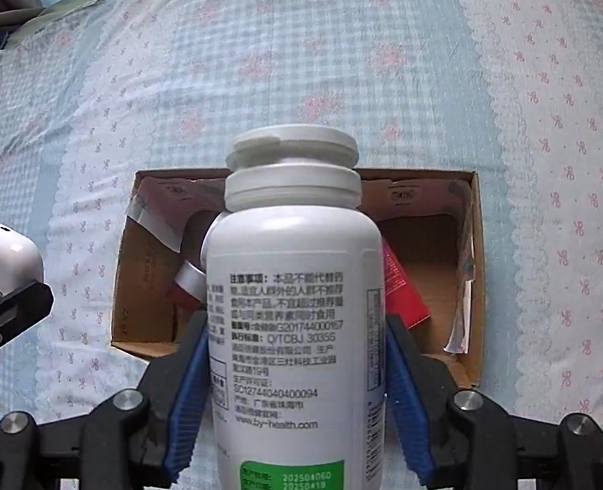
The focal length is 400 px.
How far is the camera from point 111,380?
42.9 centimetres

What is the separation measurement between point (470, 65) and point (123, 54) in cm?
52.9

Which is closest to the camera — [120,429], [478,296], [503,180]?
[120,429]

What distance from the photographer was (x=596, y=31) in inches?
14.39

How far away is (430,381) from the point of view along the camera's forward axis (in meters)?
0.082

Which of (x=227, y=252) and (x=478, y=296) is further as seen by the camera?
(x=478, y=296)

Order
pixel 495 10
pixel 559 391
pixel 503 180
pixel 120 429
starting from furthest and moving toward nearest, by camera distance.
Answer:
pixel 495 10 > pixel 503 180 > pixel 559 391 > pixel 120 429

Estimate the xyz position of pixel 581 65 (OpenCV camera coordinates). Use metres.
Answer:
(0.352, -0.218, 0.367)

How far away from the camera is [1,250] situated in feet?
0.504

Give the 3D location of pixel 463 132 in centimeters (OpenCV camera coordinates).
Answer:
(17.6, -12.0, 39.1)

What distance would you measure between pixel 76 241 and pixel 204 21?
377 mm

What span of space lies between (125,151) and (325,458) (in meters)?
0.519

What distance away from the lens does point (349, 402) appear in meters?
0.086

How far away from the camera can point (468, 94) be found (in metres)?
0.398

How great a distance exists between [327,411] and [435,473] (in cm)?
2.9

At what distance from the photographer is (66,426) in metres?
0.066

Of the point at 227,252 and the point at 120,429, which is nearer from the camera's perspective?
the point at 120,429

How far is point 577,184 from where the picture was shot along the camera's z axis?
0.348 meters

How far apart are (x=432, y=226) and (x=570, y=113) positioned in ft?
0.732

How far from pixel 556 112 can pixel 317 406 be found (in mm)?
443

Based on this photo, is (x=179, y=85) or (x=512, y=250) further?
(x=179, y=85)

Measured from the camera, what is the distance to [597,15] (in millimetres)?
368

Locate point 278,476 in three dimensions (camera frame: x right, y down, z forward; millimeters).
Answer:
(-5, 55, 83)
